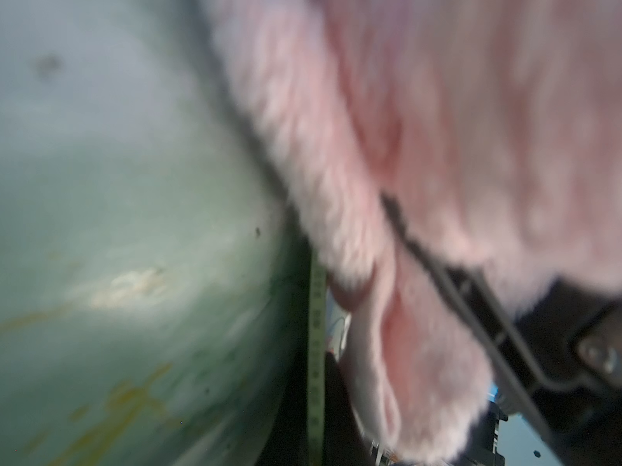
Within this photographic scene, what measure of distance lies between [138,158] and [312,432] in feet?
0.216

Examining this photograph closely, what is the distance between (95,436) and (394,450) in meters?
0.073

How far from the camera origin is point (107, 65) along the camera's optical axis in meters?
0.029

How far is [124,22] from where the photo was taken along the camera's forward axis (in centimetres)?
2.9

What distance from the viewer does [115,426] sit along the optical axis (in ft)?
0.135

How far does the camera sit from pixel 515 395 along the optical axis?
2.93 inches

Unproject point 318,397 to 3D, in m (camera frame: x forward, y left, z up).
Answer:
(0.069, -0.002, -0.039)

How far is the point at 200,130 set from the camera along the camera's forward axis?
0.039m

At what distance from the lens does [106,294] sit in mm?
35

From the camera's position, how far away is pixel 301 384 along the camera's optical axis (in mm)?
78

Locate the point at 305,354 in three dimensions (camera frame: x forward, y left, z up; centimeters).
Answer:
(9.4, 0.2, -4.0)

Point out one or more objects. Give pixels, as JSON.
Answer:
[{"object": "cloth", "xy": [448, 140]}]

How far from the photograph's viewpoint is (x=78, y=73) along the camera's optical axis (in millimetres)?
28
